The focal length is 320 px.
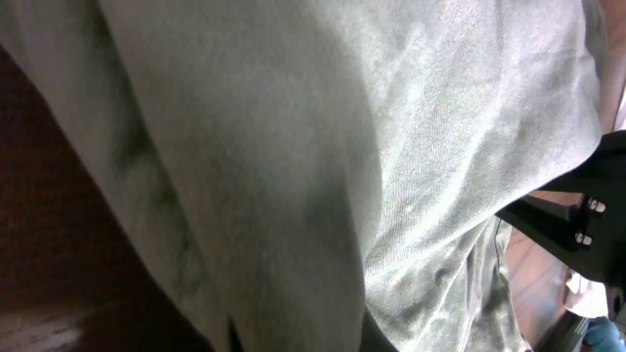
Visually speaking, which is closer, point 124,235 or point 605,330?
point 124,235

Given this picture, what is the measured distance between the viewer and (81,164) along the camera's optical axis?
0.079m

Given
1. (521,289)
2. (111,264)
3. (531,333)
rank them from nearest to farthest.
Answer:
1. (111,264)
2. (521,289)
3. (531,333)

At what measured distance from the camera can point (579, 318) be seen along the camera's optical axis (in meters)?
0.475

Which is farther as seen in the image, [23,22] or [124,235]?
[124,235]

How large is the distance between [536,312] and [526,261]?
0.120m

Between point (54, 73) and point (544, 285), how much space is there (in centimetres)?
48.6

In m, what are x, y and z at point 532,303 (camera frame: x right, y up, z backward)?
(0.256, -0.149, -0.369)

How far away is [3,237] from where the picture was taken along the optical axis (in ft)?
0.238

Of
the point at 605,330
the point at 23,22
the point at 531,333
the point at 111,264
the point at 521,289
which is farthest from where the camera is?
the point at 605,330

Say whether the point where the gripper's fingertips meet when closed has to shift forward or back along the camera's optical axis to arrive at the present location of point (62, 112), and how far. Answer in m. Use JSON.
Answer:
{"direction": "back", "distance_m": 0.024}

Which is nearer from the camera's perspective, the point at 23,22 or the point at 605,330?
the point at 23,22

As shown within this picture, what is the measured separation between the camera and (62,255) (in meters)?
0.080

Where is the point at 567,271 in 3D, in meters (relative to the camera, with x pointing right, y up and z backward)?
(0.355, -0.133, -0.441)

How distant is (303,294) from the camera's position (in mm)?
73

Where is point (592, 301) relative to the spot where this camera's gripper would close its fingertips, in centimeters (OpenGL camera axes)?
(39.7, -14.5, -35.4)

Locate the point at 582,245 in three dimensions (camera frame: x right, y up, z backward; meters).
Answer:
(0.140, -0.036, -0.164)

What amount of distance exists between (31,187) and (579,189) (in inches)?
8.69

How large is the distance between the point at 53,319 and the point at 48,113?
2.08 inches

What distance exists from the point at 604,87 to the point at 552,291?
264 mm

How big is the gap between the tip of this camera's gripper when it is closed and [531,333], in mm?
437

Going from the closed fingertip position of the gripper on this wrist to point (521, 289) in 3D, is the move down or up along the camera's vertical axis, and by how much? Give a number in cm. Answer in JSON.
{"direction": "down", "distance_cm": 8.6}

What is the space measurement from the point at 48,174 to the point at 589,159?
222 millimetres

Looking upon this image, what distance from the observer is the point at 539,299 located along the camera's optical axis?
0.384 metres

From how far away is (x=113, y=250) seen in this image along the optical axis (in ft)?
0.284

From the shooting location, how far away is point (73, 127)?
7.2 cm

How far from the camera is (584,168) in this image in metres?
0.161
